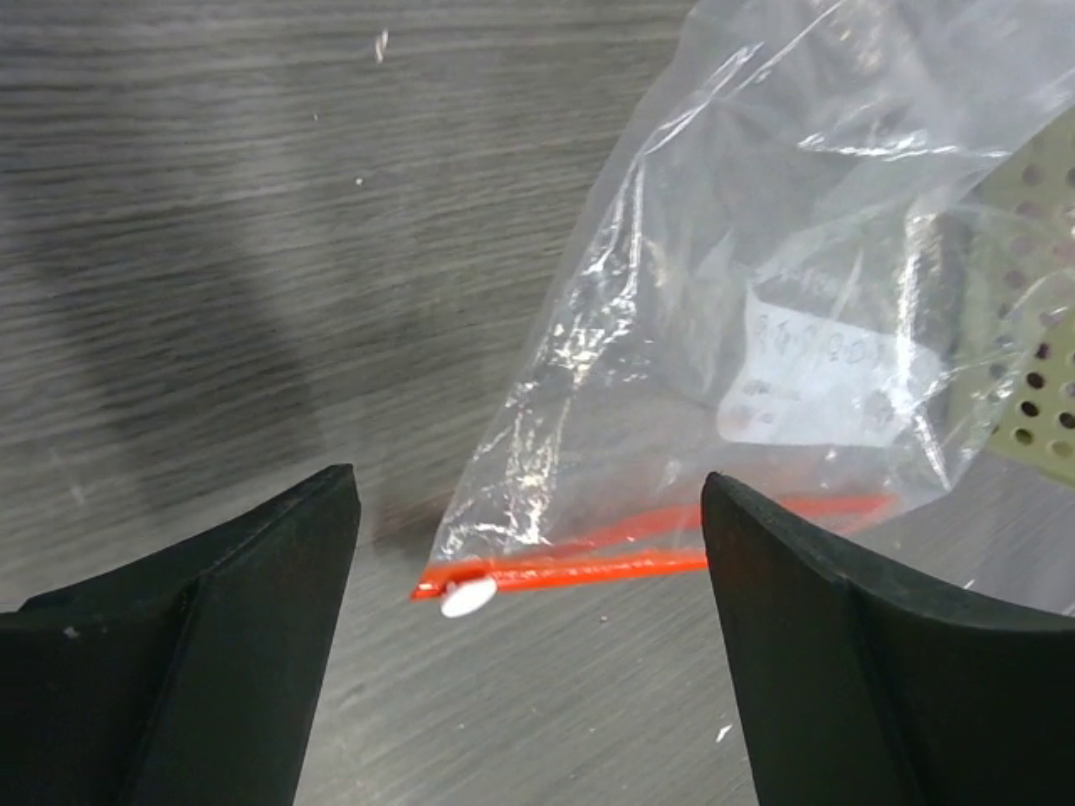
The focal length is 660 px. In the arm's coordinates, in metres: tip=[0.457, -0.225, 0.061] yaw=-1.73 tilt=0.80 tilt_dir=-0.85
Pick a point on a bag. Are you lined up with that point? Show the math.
Bag: pixel (781, 314)
Spot straight below the gripper: (453, 433)
Gap right in the image ~ 0.132 m
Gap up in the image ~ 0.023 m
Image right, in the arm's axes = (cos(yaw), sin(yaw)) = (cos(-1.73), sin(-1.73)) = (-0.159, -0.987)
Image up, in the arm's axes = (-sin(yaw), cos(yaw)) = (0.987, -0.159)
Move = gap right * image right + gap up * image up = 0.132 * (-0.159, -0.987) + 0.023 * (0.987, -0.159) = (0.002, -0.134) m
Target = tip + move = (0.457, -0.225) + (0.002, -0.134) = (0.459, -0.359) m
Distance to move = sqrt(0.002**2 + (-0.134)**2) = 0.134 m
Lined up (within 0.02 m)? 0.134 >= 0.02, so no
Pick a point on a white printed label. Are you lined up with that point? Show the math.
White printed label: pixel (823, 382)
Spot straight below the gripper: (453, 433)
Gap right in the image ~ 0.167 m
Gap up in the image ~ -0.008 m (measured parallel to the ground, though from here the point appears above the landing spot)
Image right, in the arm's axes = (cos(yaw), sin(yaw)) = (cos(-1.73), sin(-1.73)) = (-0.159, -0.987)
Image up, in the arm's axes = (-sin(yaw), cos(yaw)) = (0.987, -0.159)
Move = gap right * image right + gap up * image up = 0.167 * (-0.159, -0.987) + (-0.008) * (0.987, -0.159) = (-0.034, -0.164) m
Target = tip + move = (0.457, -0.225) + (-0.034, -0.164) = (0.423, -0.389) m
Distance to move = sqrt((-0.034)**2 + (-0.164)**2) = 0.167 m
Lined up (within 0.02 m)? 0.167 >= 0.02, so no
